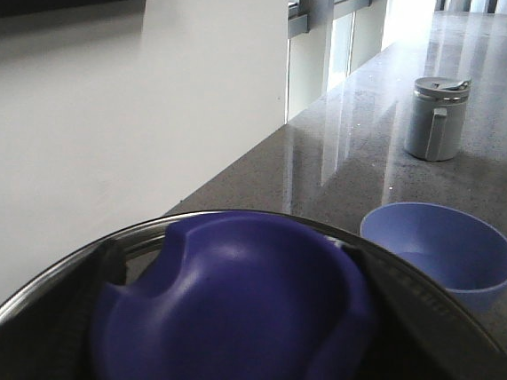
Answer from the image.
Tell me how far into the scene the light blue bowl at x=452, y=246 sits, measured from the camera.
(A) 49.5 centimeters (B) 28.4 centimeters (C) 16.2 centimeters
(A)
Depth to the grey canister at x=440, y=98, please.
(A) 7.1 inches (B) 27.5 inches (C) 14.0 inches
(B)
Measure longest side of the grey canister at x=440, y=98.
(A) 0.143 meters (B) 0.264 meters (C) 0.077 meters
(A)
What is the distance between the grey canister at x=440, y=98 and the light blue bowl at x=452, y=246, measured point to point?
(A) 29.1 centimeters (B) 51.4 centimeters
(A)
